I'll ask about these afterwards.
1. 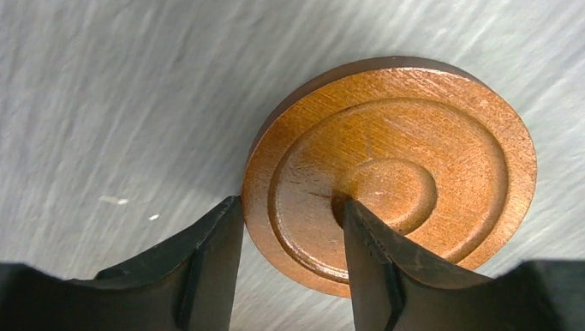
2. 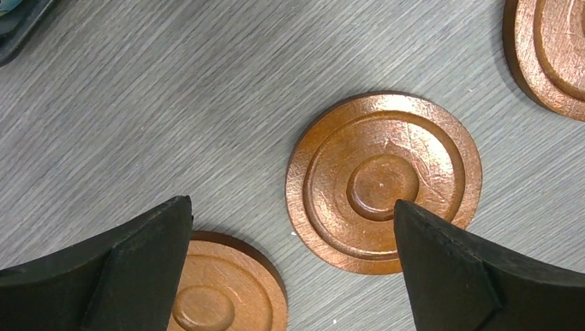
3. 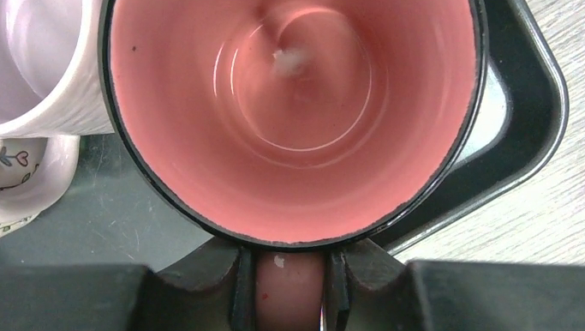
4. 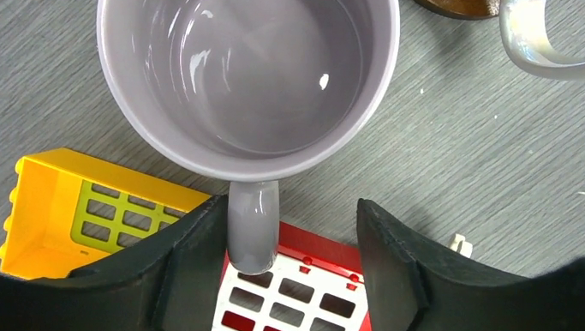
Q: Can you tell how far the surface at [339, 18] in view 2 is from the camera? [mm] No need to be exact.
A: I'd say 185 mm.
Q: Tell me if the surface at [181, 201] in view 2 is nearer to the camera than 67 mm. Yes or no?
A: no
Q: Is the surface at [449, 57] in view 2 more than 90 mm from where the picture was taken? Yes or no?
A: yes
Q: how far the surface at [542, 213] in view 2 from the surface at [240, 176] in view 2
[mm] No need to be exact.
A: Looks like 183 mm.
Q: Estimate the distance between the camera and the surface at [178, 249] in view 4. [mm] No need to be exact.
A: 91 mm.
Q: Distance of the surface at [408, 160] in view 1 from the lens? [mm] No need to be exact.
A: I'd estimate 132 mm.
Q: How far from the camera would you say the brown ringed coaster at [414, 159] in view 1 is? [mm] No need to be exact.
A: The camera is 131 mm from the brown ringed coaster at [414, 159] in view 1.
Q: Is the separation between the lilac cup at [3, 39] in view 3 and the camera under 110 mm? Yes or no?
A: no
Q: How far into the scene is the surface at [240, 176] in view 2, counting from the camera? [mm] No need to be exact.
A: About 216 mm.
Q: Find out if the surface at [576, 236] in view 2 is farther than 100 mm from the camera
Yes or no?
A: yes
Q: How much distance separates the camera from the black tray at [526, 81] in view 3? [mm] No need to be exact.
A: The depth is 177 mm.
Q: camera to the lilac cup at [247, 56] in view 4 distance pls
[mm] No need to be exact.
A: 141 mm or so.
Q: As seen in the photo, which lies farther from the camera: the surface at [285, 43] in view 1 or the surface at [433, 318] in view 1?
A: The surface at [285, 43] in view 1 is farther.
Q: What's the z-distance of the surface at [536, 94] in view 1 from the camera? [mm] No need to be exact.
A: Close to 126 mm.
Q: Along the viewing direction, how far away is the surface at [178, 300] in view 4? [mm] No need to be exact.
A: The depth is 89 mm.
